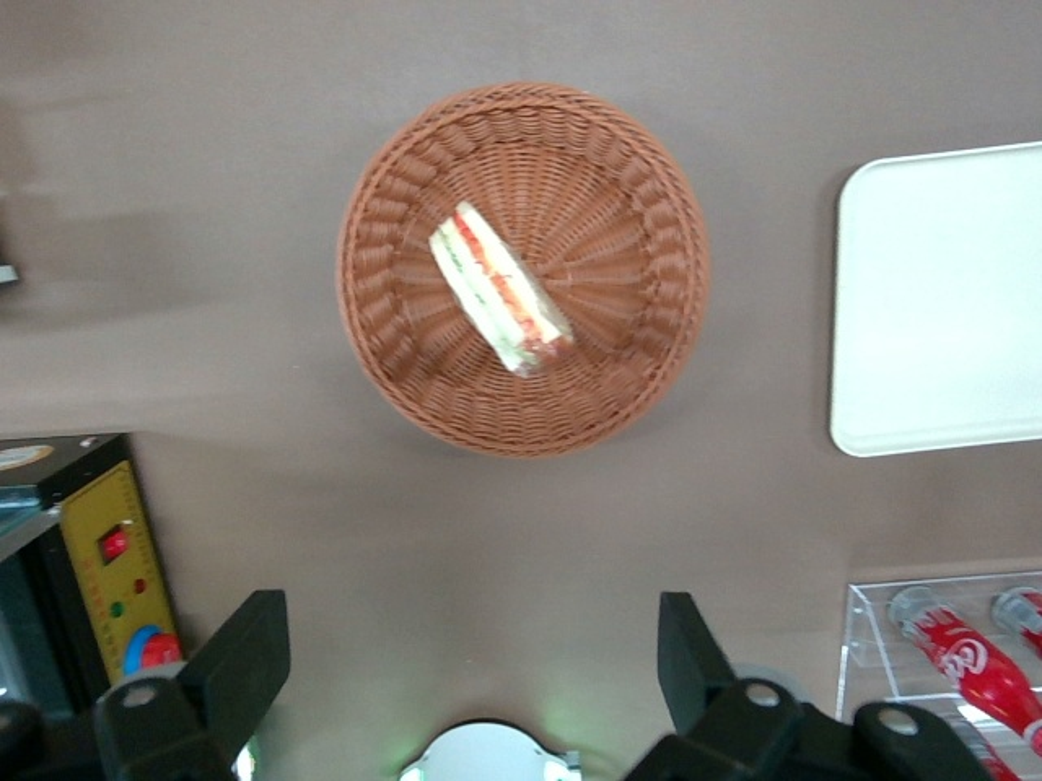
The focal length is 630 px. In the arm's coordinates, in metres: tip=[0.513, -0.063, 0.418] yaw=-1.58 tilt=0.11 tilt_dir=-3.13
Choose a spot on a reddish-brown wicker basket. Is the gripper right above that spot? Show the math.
Reddish-brown wicker basket: pixel (570, 179)
Going straight down, the gripper lands at: (504, 362)
Error right in the image ≈ 0.053 m
Error up in the image ≈ 0.127 m
Image right, in the arm's axes = (cos(yaw), sin(yaw)) = (cos(-1.58), sin(-1.58)) = (-0.009, -1.000)
Image up, in the arm's axes = (-sin(yaw), cos(yaw)) = (1.000, -0.009)
Move = error right × image right + error up × image up = 0.053 × (-0.009, -1.000) + 0.127 × (1.000, -0.009) = (0.127, -0.054) m
New position = tip + move = (0.513, -0.063) + (0.127, -0.054) = (0.640, -0.117) m
Distance to move = √(0.127² + (-0.054)²) = 0.138 m
Lined up (within 0.02 m)? 0.138 ≥ 0.02, so no
